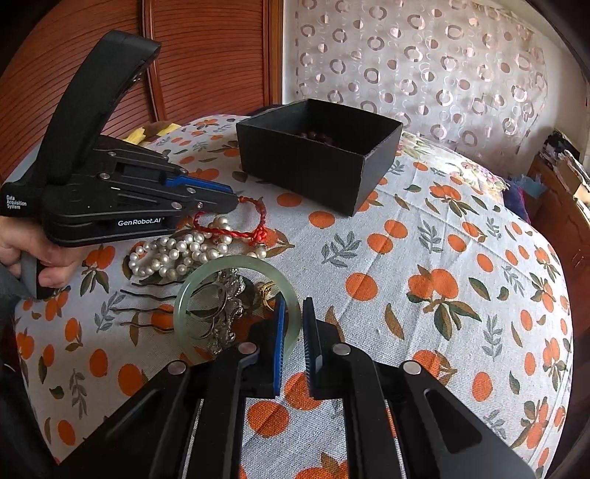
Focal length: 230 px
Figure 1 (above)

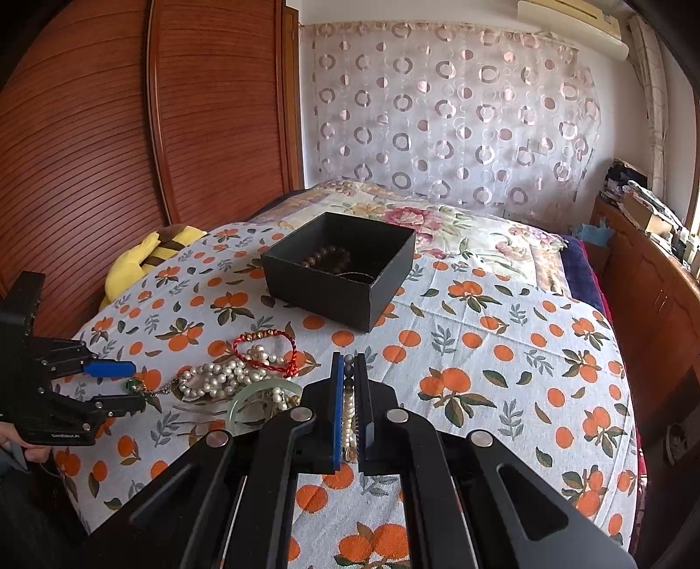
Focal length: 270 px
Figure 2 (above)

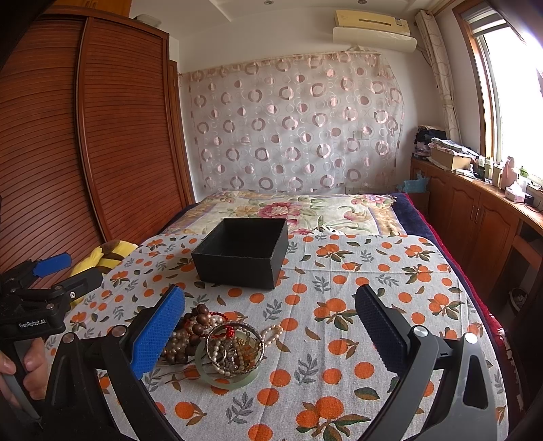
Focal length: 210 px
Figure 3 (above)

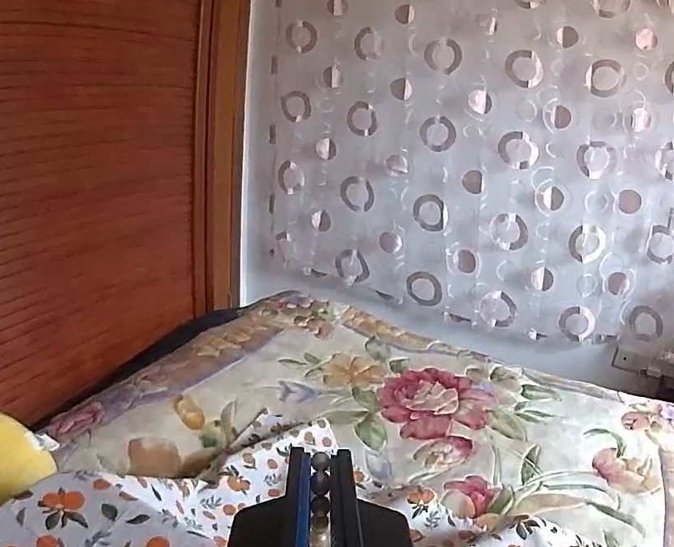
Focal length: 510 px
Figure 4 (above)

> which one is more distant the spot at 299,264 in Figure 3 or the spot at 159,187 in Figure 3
spot at 159,187 in Figure 3
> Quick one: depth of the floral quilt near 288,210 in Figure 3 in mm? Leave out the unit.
1257
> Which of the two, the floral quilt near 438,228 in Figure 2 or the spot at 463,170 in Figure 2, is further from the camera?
spot at 463,170 in Figure 2
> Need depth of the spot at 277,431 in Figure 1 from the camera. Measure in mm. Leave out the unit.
85
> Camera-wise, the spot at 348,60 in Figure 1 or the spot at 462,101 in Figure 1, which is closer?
spot at 462,101 in Figure 1
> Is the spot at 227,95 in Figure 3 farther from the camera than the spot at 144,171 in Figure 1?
Yes.
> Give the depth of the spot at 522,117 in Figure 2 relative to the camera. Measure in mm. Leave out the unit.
1282
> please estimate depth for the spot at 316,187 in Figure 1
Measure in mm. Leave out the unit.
182
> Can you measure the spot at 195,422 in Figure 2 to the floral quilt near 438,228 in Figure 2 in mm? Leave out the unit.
1101
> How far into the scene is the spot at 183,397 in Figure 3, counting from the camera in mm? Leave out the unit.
149
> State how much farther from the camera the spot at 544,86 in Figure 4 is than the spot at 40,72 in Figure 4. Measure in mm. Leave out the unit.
935
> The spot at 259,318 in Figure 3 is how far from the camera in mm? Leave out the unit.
251
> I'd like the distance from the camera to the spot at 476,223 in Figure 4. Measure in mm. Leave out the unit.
1985
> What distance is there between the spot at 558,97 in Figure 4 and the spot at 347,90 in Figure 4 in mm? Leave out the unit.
860
